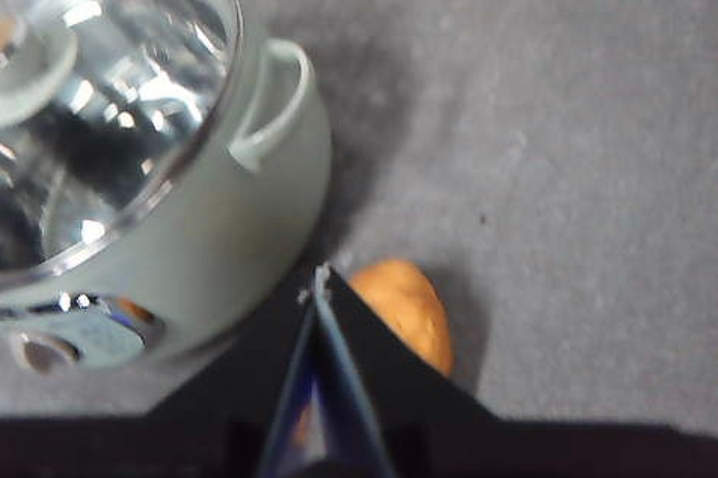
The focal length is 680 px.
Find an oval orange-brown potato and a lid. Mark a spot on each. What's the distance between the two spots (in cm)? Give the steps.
Oval orange-brown potato: pixel (392, 288), depth: about 34.0 cm
Lid: pixel (82, 100), depth: about 48.3 cm
Gap in the image plane: about 23.0 cm
Depth gap = 48.3 - 34.0 = 14.3 cm
Straight-line distance = sqrt(gap in the image plane^2 + depth gap^2) = sqrt(23.0^2 + 14.3^2) = 27.1 cm
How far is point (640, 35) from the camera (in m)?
0.417
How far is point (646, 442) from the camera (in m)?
0.056
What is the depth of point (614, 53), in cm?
41.8
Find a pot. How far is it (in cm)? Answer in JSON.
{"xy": [115, 186], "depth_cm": 49.7}
